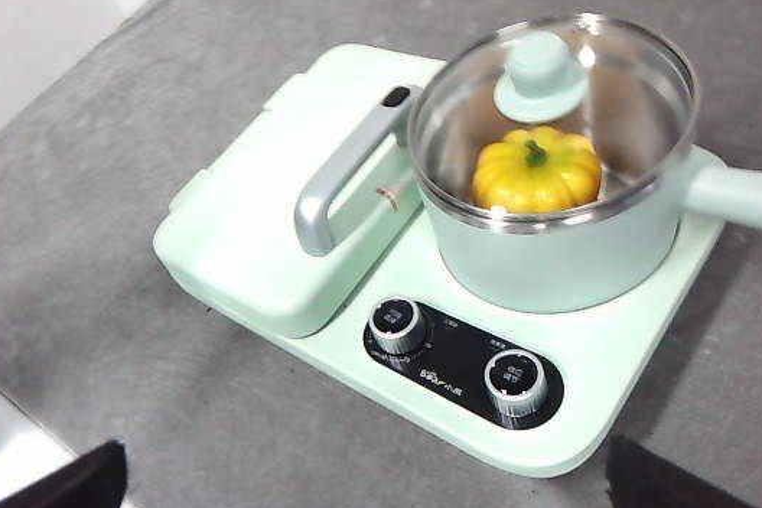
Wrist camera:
So if I just push forward from here, do I pass within 2 inches of the pumpkin near x=539, y=171? Answer: No.
Homework: in the wrist camera image, how far above or below the gripper axis is the lid near x=547, y=82 (inches)? Positive means down. Answer: -2.2
remaining TCP advance to the pumpkin near x=539, y=171 (inches)? Answer: 11.8
you're the gripper. is the small steamer near x=569, y=250 less than 7.4 inches from your fingertips? Answer: No.
what sideways move puts the gripper in line with the lid near x=547, y=82 (inches)? Count left as positive. Answer: -3.7
Camera-to-lid near x=547, y=82 range (inches)? Answer: 13.4
